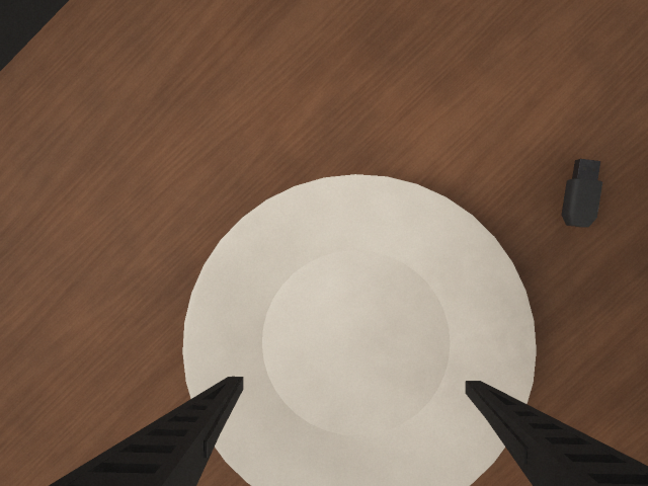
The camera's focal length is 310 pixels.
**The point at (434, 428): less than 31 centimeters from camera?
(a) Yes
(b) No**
(a)

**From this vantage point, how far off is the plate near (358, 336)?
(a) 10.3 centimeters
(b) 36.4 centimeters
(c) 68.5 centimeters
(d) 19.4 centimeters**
(d)

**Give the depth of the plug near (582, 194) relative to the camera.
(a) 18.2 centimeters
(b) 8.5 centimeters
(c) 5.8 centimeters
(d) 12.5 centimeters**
(a)

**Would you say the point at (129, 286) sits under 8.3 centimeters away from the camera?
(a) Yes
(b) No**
(b)

